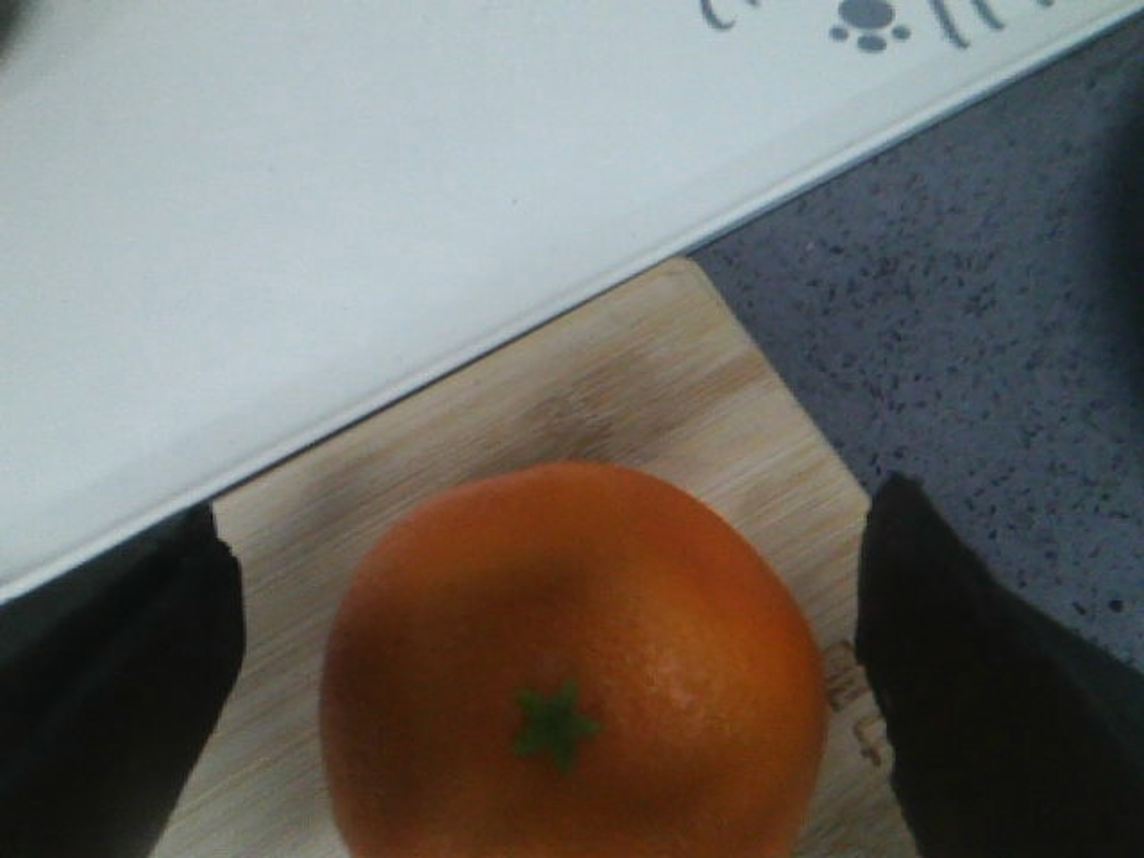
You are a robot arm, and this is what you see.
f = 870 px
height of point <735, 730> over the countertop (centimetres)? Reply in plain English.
It's 7.1 centimetres up.
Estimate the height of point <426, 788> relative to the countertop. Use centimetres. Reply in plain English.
Its height is 7.1 centimetres.
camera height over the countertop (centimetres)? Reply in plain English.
The camera is at 18.5 centimetres.
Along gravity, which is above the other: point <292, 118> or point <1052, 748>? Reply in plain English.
It's point <1052, 748>.
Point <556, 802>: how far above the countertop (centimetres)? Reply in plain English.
It's 7.4 centimetres up.
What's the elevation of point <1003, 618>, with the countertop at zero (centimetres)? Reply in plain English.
It's 10.5 centimetres up.
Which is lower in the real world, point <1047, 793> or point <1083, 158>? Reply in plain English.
Point <1083, 158> is lower.
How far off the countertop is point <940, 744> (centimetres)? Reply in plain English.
It's 9.4 centimetres up.
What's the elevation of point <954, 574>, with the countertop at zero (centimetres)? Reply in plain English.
Its height is 10.0 centimetres.
